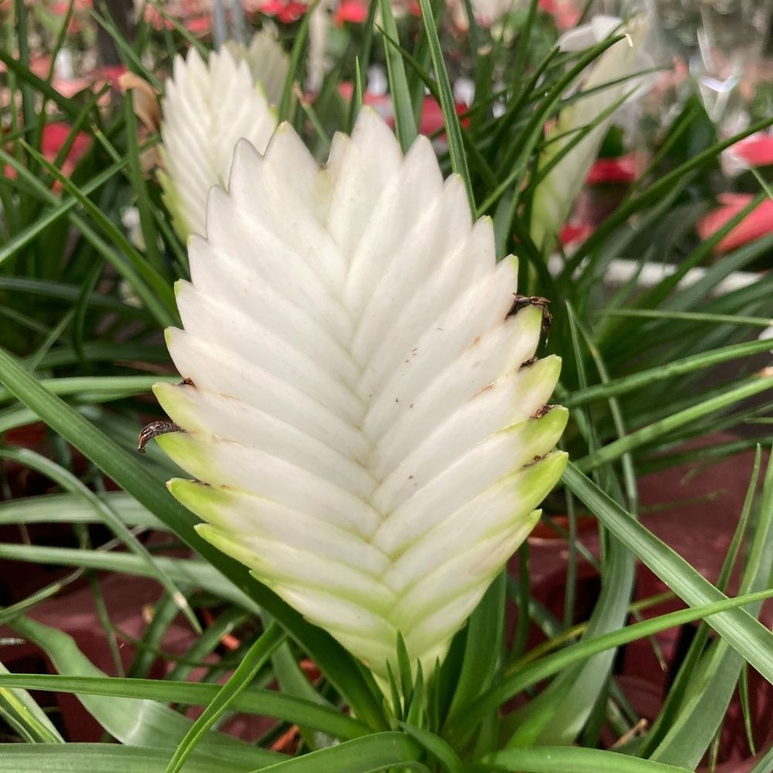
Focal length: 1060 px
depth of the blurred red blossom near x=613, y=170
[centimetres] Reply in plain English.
The distance from the camera to the blurred red blossom near x=613, y=170 is 88.9 centimetres.
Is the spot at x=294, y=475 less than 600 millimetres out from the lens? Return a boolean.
True
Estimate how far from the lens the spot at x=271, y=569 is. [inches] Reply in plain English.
The camera is separated from the spot at x=271, y=569 by 17.0 inches.
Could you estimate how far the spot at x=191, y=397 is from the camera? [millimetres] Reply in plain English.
The camera is separated from the spot at x=191, y=397 by 415 millimetres.
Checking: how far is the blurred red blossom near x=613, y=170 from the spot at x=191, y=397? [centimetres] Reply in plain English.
Taking depth into account, the blurred red blossom near x=613, y=170 and the spot at x=191, y=397 are 57.4 centimetres apart.
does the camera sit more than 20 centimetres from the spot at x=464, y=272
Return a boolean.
True
